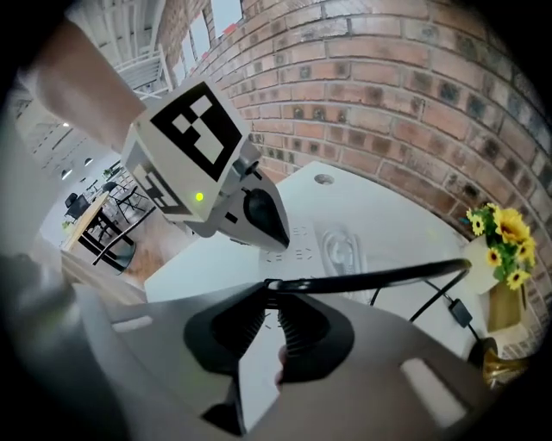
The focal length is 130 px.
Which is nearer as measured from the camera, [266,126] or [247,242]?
[247,242]

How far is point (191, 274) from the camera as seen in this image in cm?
20.5

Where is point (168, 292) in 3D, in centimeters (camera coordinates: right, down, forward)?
(-19.9, 13.8, 18.1)

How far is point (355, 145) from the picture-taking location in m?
0.31

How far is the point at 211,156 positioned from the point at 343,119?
387mm

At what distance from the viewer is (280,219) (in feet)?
0.57

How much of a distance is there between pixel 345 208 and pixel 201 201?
0.29m

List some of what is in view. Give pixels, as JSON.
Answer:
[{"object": "black cable", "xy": [379, 276]}]

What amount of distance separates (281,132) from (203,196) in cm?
51.3

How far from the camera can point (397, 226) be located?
0.22m

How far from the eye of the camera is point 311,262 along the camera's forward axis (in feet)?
0.59

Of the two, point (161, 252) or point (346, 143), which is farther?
point (161, 252)

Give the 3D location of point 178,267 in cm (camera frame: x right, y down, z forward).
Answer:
(-19.4, 9.8, 21.5)

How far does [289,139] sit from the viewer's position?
45.8cm

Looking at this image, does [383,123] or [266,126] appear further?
[266,126]

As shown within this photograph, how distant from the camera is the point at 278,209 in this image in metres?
0.17

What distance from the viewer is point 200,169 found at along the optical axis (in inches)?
2.60

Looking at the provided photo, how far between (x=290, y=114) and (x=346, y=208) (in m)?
0.37
